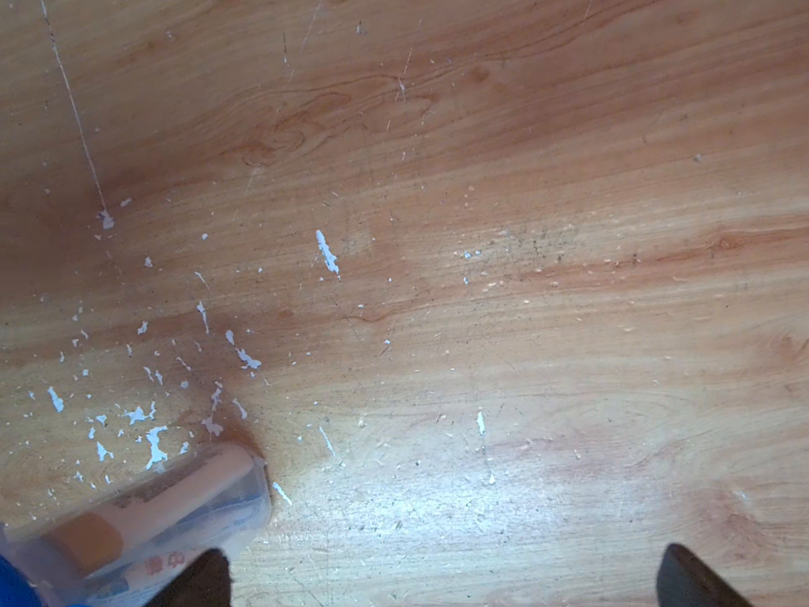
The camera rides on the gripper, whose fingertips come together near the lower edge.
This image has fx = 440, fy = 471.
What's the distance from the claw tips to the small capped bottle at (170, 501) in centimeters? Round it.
21

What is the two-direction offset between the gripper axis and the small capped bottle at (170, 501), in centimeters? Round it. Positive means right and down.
[-15, 10]

